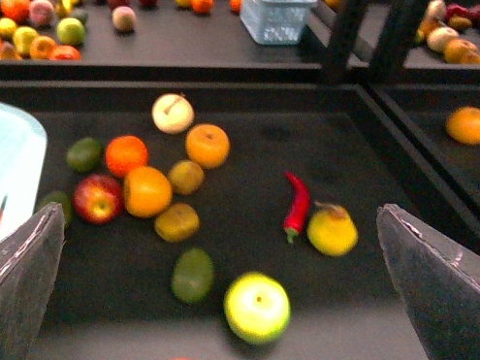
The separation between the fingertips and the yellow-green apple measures 444 millimetres.
